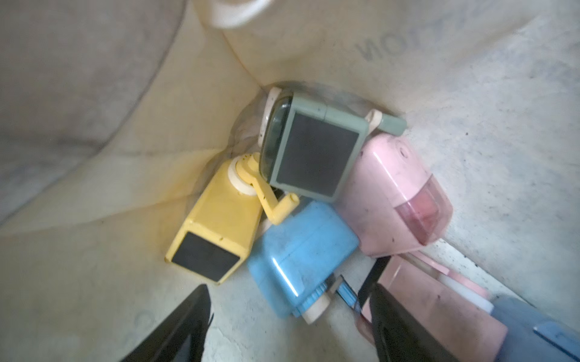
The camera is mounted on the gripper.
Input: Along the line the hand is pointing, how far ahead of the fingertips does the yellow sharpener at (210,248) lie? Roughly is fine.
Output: The approach depth from the fingertips to the yellow sharpener at (210,248) is about 0.04 metres.
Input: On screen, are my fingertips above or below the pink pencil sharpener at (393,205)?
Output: The fingertips appear below the pink pencil sharpener at (393,205) in the image.
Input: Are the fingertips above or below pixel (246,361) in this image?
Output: In the image, the fingertips are above pixel (246,361).
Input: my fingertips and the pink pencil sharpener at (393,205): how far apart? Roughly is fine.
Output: Right now, the pink pencil sharpener at (393,205) is 0.09 metres from the gripper tips.
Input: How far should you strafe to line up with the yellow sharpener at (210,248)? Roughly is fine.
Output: Measured left/right from the fingertips, the yellow sharpener at (210,248) sits 0.05 metres to the left.
